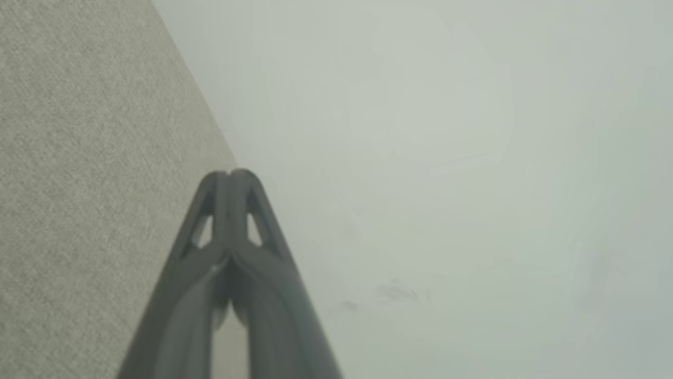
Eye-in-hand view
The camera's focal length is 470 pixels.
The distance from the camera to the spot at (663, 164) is 81 cm.
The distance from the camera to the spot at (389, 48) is 62 cm.
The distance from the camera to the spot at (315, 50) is 61 cm.
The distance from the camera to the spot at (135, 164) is 27 cm.
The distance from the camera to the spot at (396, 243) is 86 cm.
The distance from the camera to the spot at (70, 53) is 23 cm.
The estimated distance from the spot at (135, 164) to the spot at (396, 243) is 65 cm.
